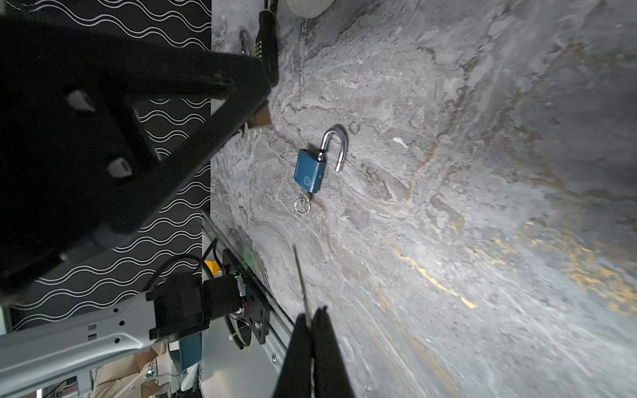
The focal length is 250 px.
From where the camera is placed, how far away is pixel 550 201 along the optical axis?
0.430 ft

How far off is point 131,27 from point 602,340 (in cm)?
75.4

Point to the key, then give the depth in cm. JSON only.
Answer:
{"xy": [300, 276], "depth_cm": 32.5}

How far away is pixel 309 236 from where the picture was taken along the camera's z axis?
0.303m

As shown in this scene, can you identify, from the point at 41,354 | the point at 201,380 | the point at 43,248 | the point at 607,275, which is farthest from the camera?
the point at 201,380

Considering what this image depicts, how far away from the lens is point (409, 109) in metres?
0.185

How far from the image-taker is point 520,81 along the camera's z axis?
0.438 feet

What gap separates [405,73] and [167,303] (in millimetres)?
410

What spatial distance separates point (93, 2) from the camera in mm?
455

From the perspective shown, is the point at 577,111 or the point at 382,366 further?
the point at 382,366

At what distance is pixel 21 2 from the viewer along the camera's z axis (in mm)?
403

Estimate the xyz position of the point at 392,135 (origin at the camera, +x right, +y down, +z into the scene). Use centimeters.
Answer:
(5.8, -4.8, 19.9)

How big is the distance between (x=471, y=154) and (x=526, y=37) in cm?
6.1

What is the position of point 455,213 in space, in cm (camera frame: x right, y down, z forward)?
(8.9, 0.9, 16.8)

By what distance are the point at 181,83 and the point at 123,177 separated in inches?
1.55

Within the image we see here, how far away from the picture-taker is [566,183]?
0.125 metres

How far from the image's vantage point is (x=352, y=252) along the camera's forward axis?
0.247 metres

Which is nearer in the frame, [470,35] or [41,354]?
[470,35]
